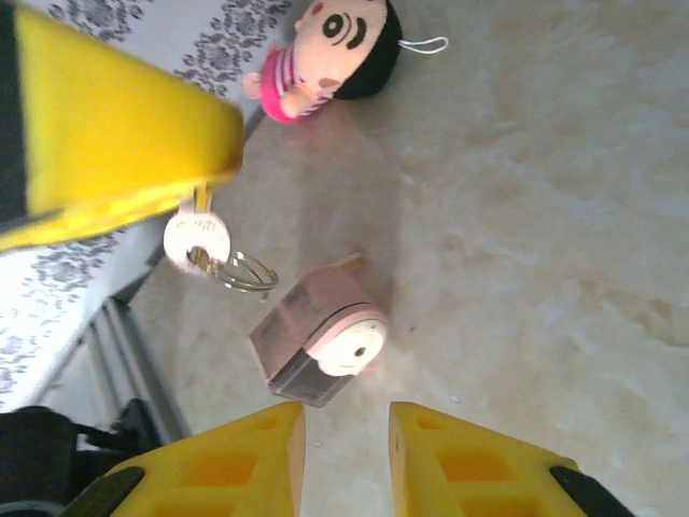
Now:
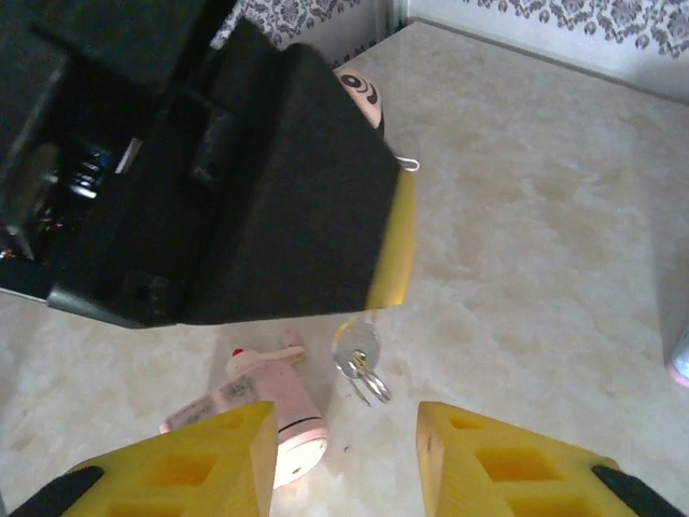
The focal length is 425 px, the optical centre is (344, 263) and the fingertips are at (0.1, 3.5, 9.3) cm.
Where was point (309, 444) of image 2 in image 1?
[358, 325]
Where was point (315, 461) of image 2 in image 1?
[380, 343]
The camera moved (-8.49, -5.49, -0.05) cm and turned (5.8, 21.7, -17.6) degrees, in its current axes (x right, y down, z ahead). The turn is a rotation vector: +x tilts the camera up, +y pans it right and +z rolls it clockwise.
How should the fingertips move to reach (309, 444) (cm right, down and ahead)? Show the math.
Match in image 1: (358, 325)
Lens distortion: small
Corrected for the turn = (358, 325) rotated by (-5.8, -21.7, 17.6) degrees = (163, 351)
Parallax in x = 163 - 309 = -146 px
Pixels from centre = 163 - 344 = -181 px
Depth = (focal length * move right - pixels from centre * move ahead) / parallax = (425 * (-8.49) - (-181) * (-0.05)) / (-146) = (-3608.25 - 9.05) / (-146) = -3617.3 / (-146) = 24.8 cm
Right of the camera = (x - centre x) * depth / focal length = (309 - 344) * 24.8 / 425 = -2.0 cm
Down from the camera = (y - centre y) * depth / focal length = (444 - 263) * 24.8 / 425 = 10.6 cm
Offset = (right, down, depth) - fingertips = (-2.0, 10.6, 24.8) - (0.1, 3.5, 9.3) = (-2.1, 7.1, 15.5) cm
Between the fingers? no
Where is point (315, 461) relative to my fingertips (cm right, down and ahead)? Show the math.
Match in image 1: (380, 343)
Lens distortion: small
Corrected for the turn = (380, 343) rotated by (-5.8, -21.7, 17.6) degrees = (181, 376)
Parallax in x = 181 - 315 = -134 px
Pixels from centre = 181 - 344 = -163 px
Depth = (focal length * move right - pixels from centre * move ahead) / parallax = (425 * (-8.49) - (-163) * (-0.05)) / (-134) = (-3608.25 - 8.15) / (-134) = -3616.4 / (-134) = 27.0 cm
Right of the camera = (x - centre x) * depth / focal length = (315 - 344) * 27.0 / 425 = -1.8 cm
Down from the camera = (y - centre y) * depth / focal length = (461 - 263) * 27.0 / 425 = 12.6 cm
Offset = (right, down, depth) - fingertips = (-1.8, 12.6, 27.0) - (0.1, 3.5, 9.3) = (-1.9, 9.1, 17.7) cm
Between the fingers? no
